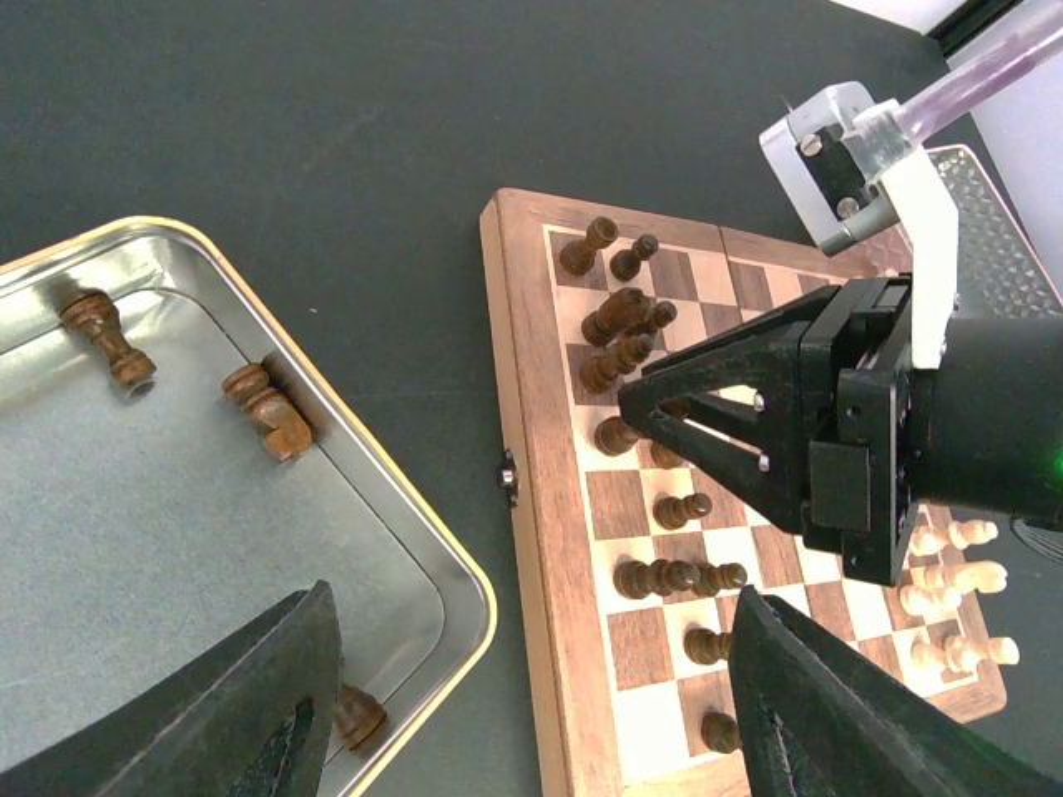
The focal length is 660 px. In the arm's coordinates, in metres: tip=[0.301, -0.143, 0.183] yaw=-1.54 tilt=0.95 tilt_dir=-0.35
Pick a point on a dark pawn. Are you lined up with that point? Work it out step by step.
Dark pawn: at (577, 256)
Where the gripper would land, going straight down: (319, 659)
Gap right in the image: about 0.088 m
Gap up in the image: about 0.182 m
Image right, in the arm's axes = (cos(yaw), sin(yaw)) = (cos(-1.54), sin(-1.54)) = (0.031, -1.000)
Image up, in the arm's axes = (-sin(yaw), cos(yaw)) = (1.000, 0.031)
Move = gap right * image right + gap up * image up = 0.088 * (0.031, -1.000) + 0.182 * (1.000, 0.031) = (0.185, -0.082) m
Goal = tip + move = (0.301, -0.143) + (0.185, -0.082) = (0.486, -0.225) m
Length of the move = sqrt(0.185^2 + (-0.082)^2) = 0.202 m
Lined up (within 0.02 m)? 0.202 >= 0.02, so no
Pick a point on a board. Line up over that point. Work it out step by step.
Board: at (622, 701)
Where the gripper would land, going straight down: (319, 659)
Gap right in the image: about 0.116 m
Gap up in the image: about -0.014 m
Image right, in the arm's axes = (cos(yaw), sin(yaw)) = (cos(-1.54), sin(-1.54)) = (0.031, -1.000)
Image up, in the arm's axes = (-sin(yaw), cos(yaw)) = (1.000, 0.031)
Move = gap right * image right + gap up * image up = 0.116 * (0.031, -1.000) + (-0.014) * (1.000, 0.031) = (-0.010, -0.116) m
Goal = tip + move = (0.301, -0.143) + (-0.010, -0.116) = (0.291, -0.259) m
Length of the move = sqrt((-0.010)^2 + (-0.116)^2) = 0.116 m
Lined up already (within 0.02 m)? 0.116 >= 0.02, so no
